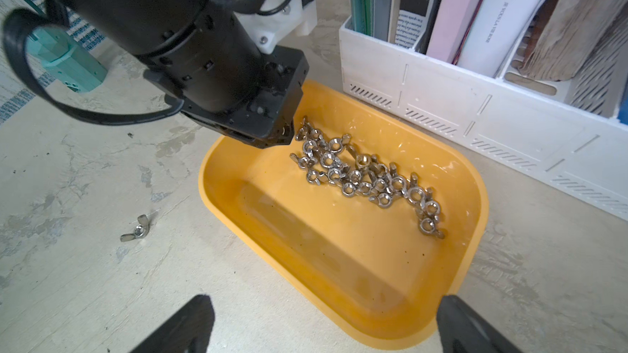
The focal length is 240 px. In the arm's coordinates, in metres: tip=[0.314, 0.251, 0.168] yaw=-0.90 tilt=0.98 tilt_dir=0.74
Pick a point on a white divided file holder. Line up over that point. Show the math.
White divided file holder: pixel (593, 157)
Going straight down, the gripper lands at: (338, 315)
Error right in the picture ≈ 0.219 m
Error up in the picture ≈ 0.111 m
Picture right, in the arm's axes = (cos(yaw), sin(yaw)) = (cos(-0.90), sin(-0.90)) = (0.622, -0.783)
Picture up, in the arm's axes = (-sin(yaw), cos(yaw)) = (0.783, 0.622)
Move = error right * picture right + error up * picture up = 0.219 * (0.622, -0.783) + 0.111 * (0.783, 0.622) = (0.223, -0.102) m
Goal = tip + move = (0.314, 0.251) + (0.223, -0.102) = (0.537, 0.149) m
Distance to move = sqrt(0.223^2 + (-0.102)^2) = 0.245 m
Lined up already (within 0.02 m)? 0.245 >= 0.02, so no
